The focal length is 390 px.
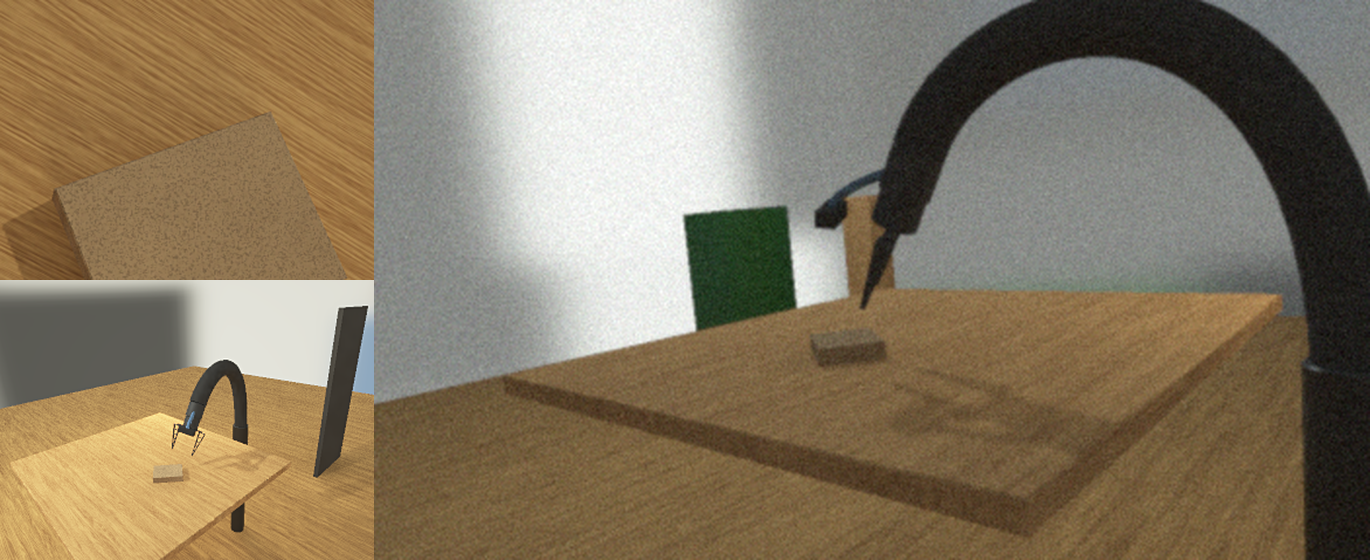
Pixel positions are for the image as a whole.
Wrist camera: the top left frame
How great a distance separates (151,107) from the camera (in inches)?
8.84

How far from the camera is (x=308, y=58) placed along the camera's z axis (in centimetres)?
27.9

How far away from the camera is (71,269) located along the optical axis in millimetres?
178

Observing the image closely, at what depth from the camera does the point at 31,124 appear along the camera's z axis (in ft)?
0.639

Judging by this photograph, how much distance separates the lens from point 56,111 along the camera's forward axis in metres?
0.202

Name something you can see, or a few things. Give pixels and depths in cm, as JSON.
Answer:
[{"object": "box", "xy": [196, 247], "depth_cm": 18.0}]

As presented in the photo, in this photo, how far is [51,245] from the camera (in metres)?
0.178
